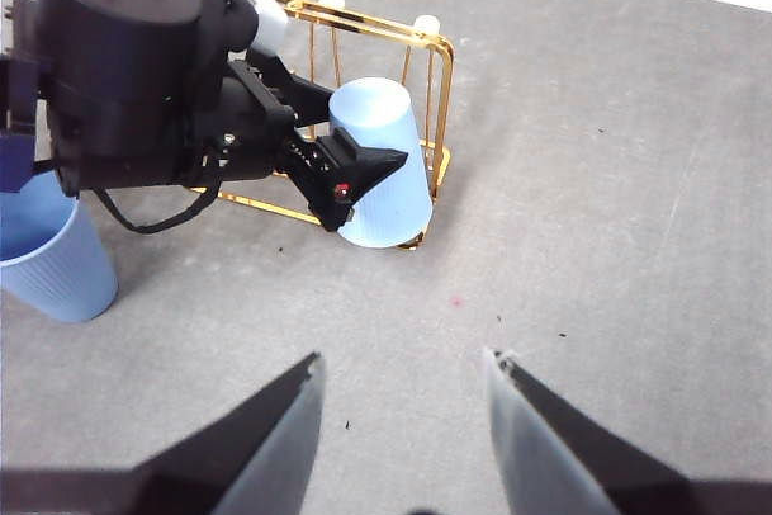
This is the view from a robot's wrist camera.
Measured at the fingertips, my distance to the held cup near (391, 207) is 29 centimetres.
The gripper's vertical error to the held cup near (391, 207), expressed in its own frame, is 5 centimetres down.
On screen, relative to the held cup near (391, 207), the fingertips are lower.
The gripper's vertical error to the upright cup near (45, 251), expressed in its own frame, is 5 centimetres down.
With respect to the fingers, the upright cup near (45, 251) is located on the left.
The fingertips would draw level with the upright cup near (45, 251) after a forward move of 22 centimetres.
